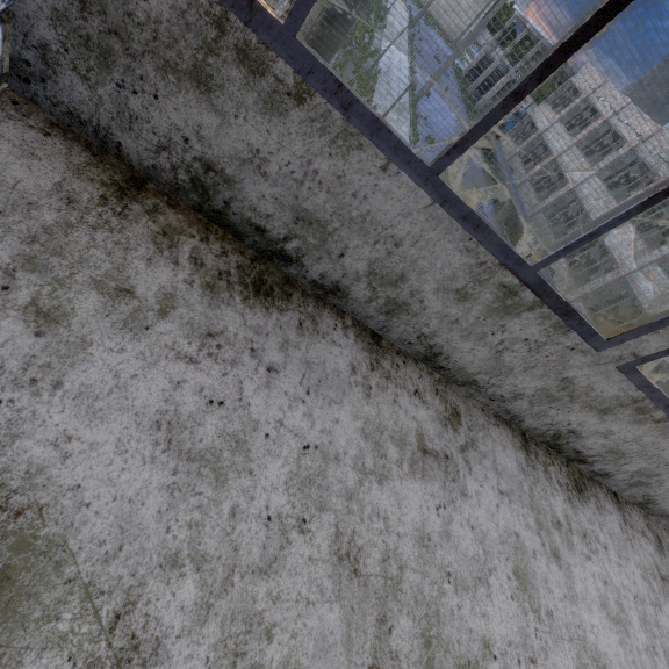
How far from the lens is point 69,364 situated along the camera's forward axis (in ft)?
3.74

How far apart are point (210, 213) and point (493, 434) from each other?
2287 millimetres

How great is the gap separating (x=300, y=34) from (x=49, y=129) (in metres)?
21.5

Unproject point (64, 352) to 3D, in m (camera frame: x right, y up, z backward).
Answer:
(-0.86, -0.06, -1.15)

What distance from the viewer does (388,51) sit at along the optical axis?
28.7 metres

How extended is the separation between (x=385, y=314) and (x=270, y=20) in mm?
1413

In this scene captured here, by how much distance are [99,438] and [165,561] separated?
1.36 ft

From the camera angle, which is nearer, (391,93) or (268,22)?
(268,22)

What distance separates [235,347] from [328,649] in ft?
3.72

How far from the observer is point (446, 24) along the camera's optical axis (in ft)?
193

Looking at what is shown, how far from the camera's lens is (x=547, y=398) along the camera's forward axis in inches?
102

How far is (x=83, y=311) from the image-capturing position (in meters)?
1.24

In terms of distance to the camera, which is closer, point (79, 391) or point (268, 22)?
point (79, 391)

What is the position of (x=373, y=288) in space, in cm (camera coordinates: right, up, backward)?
(21, 25, -203)

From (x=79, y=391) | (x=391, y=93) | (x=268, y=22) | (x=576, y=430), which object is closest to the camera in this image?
(x=79, y=391)

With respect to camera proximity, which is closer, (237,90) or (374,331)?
(237,90)

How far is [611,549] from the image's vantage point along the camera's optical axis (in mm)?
2967

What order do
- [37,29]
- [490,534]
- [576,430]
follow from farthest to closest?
[576,430]
[490,534]
[37,29]

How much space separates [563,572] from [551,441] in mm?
939

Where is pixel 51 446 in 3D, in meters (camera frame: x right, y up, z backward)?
(-0.80, -0.32, -1.02)

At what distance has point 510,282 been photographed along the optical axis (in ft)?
6.22

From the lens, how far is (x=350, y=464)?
1688 millimetres

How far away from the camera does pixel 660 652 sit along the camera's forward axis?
2716 mm
